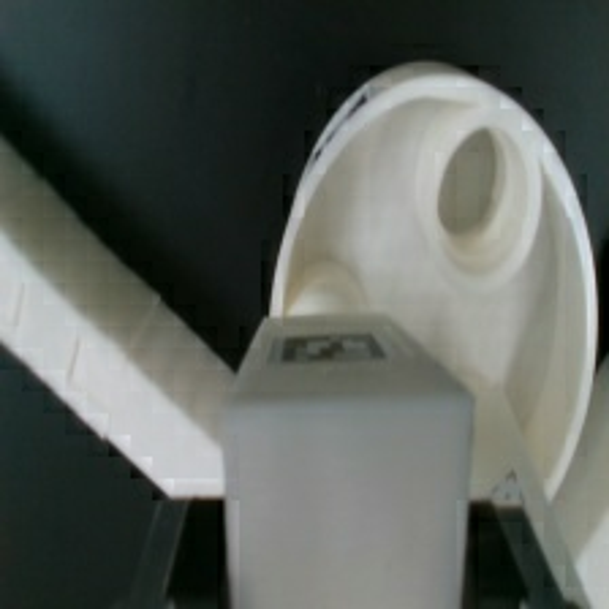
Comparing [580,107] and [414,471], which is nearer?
[414,471]

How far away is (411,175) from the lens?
0.144 m

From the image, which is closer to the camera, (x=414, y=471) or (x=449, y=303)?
(x=414, y=471)

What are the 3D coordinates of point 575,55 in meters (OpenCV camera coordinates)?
(0.089, -0.046, 0.144)

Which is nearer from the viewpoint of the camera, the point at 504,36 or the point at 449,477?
the point at 449,477

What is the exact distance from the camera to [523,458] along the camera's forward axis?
0.136 metres

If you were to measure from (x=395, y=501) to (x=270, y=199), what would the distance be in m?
0.107

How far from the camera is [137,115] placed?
0.160 m

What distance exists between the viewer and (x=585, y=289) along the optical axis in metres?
0.134

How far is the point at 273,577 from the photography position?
0.068 metres

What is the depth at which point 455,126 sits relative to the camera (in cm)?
13.2

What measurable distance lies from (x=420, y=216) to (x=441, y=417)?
87 mm

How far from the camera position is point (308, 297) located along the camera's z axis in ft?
0.481

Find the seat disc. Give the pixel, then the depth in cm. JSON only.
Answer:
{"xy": [449, 259], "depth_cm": 14.9}

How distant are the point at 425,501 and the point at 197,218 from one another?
121 mm

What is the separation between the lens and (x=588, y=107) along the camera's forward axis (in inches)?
5.77

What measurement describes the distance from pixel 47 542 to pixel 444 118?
0.671ft

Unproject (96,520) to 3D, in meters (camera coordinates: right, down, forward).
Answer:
(-0.098, 0.057, 0.199)

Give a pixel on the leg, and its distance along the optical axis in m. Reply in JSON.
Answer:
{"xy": [123, 381], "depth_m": 0.147}
